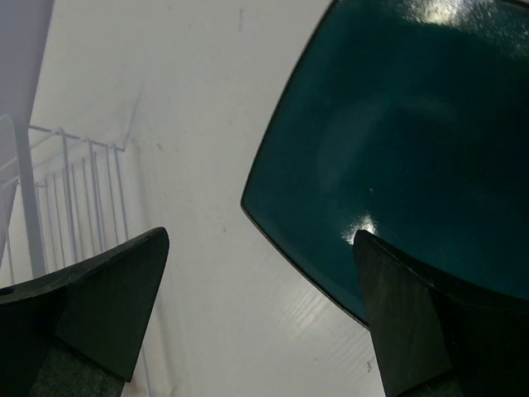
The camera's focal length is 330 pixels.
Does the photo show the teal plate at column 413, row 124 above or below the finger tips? above
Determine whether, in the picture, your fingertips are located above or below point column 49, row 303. above
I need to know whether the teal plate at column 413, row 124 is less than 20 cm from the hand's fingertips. yes
